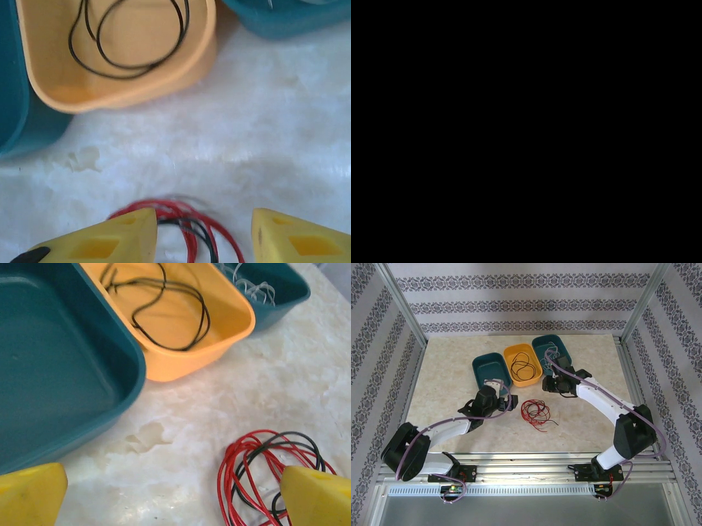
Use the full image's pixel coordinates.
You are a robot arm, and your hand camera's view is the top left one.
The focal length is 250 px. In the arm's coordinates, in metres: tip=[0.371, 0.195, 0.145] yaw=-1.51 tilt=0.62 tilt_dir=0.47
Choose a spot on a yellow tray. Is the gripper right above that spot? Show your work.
Yellow tray: at (208, 14)
Spot straight below the gripper: (244, 181)
Offset right in the image: about -0.014 m
Offset up in the image: about 0.119 m
Image right, in the arm's axes = (cos(yaw), sin(yaw)) = (cos(-1.51), sin(-1.51)) = (0.061, -0.998)
Image up, in the arm's axes = (-sin(yaw), cos(yaw)) = (0.998, 0.061)
Move = offset right * image right + offset up * image up = -0.014 * (0.061, -0.998) + 0.119 * (0.998, 0.061) = (0.118, 0.021) m
New position = tip + move = (0.371, 0.195) + (0.118, 0.021) = (0.489, 0.216) m
Length of the move = sqrt(0.118^2 + 0.021^2) = 0.120 m
Lined up (within 0.02 m)? 0.120 >= 0.02, so no
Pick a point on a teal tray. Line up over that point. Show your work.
Teal tray: at (285, 24)
Spot straight below the gripper: (244, 181)
Offset right in the image: about 0.037 m
Offset up in the image: about 0.111 m
Image right, in the arm's axes = (cos(yaw), sin(yaw)) = (cos(-1.51), sin(-1.51)) = (0.061, -0.998)
Image up, in the arm's axes = (-sin(yaw), cos(yaw)) = (0.998, 0.061)
Move = offset right * image right + offset up * image up = 0.037 * (0.061, -0.998) + 0.111 * (0.998, 0.061) = (0.113, -0.030) m
New position = tip + move = (0.371, 0.195) + (0.113, -0.030) = (0.484, 0.165) m
Length of the move = sqrt(0.113^2 + (-0.030)^2) = 0.117 m
Lined up before moving (within 0.02 m)? 0.117 >= 0.02, so no
